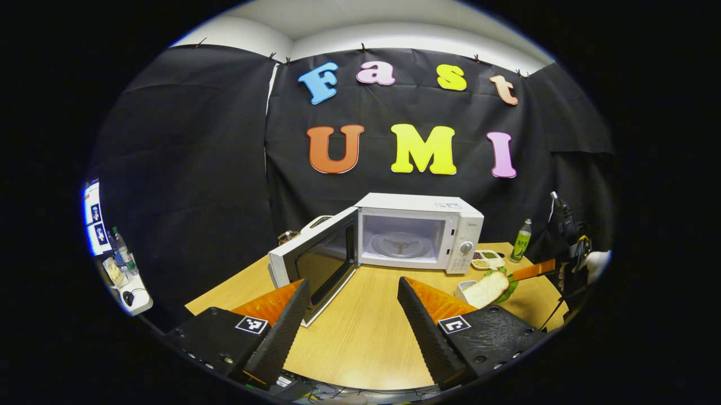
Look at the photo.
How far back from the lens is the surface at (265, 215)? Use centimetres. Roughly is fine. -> 90 cm
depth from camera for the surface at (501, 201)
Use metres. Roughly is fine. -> 0.74 m
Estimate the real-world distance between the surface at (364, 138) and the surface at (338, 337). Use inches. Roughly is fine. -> 37 in
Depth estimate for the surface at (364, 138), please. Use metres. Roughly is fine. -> 0.87 m
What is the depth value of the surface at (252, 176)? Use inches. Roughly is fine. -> 32 in
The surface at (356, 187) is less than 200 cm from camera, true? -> Yes
